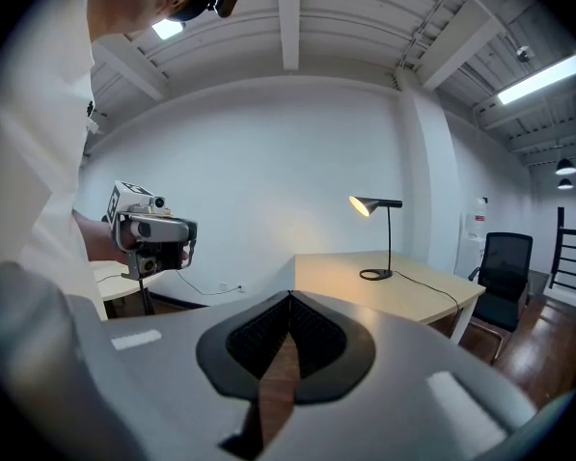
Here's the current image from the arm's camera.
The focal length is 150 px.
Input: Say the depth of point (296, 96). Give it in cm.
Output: 113.0 cm
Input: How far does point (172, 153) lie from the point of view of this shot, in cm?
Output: 128.7 cm
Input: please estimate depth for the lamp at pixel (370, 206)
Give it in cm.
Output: 68.9 cm
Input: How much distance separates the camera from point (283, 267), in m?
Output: 1.334 m
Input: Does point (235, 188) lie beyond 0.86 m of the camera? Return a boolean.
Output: true
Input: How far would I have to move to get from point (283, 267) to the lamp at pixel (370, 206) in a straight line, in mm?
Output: 926 mm
